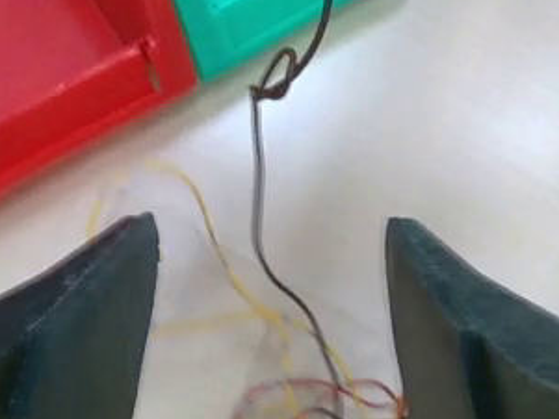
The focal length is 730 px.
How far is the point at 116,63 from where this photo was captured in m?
0.253

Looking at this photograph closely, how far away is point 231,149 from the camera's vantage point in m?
0.300

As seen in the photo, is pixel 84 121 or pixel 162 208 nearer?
pixel 84 121

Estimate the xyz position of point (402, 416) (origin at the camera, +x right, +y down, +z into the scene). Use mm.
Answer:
(48, 81, 290)

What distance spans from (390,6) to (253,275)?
139mm

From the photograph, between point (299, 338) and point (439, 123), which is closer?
point (299, 338)

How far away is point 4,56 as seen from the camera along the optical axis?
0.288m

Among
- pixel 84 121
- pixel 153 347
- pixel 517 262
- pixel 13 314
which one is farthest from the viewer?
pixel 517 262

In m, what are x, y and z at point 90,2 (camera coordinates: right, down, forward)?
(-0.079, -0.086, 0.299)

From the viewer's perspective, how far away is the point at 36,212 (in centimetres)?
28.1

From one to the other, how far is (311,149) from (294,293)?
61 millimetres

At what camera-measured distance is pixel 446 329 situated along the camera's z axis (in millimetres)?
94

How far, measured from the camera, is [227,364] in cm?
28.2

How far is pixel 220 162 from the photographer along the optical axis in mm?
298

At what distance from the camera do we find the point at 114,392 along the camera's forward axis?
121 mm

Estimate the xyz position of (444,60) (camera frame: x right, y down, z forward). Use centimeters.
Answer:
(7.6, -6.8, 32.6)

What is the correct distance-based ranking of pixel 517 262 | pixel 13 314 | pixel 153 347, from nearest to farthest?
pixel 13 314
pixel 153 347
pixel 517 262

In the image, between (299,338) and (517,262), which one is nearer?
(299,338)

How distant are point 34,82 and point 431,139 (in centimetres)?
16.8

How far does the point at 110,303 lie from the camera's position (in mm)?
117

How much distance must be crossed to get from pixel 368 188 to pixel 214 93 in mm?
76

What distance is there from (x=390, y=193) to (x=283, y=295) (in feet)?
0.208

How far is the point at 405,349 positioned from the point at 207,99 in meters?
0.193
